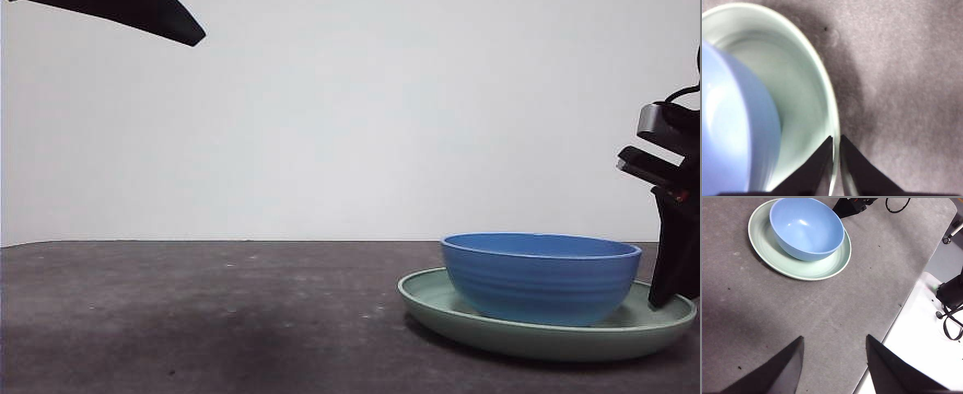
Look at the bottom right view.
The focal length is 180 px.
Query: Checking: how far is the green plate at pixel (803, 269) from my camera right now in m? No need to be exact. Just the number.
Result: 0.36
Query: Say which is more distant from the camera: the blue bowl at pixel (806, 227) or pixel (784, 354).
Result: blue bowl at pixel (806, 227)
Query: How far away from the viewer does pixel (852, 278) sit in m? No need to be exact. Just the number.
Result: 0.40
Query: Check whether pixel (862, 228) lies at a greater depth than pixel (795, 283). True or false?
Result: true
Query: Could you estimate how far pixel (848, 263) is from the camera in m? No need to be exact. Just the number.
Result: 0.41
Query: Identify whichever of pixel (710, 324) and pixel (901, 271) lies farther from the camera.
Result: pixel (901, 271)
